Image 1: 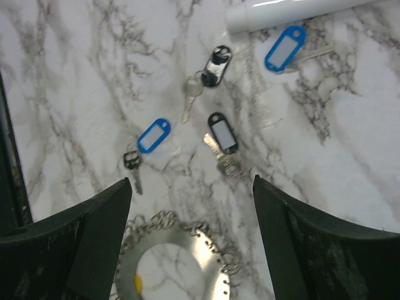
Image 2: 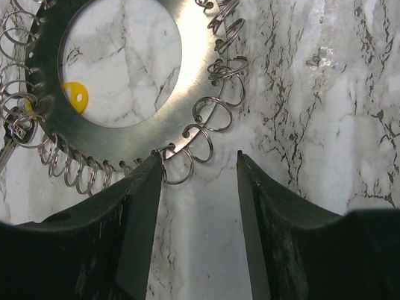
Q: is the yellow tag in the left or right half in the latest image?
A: Left.
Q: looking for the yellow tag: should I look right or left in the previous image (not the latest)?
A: Left.
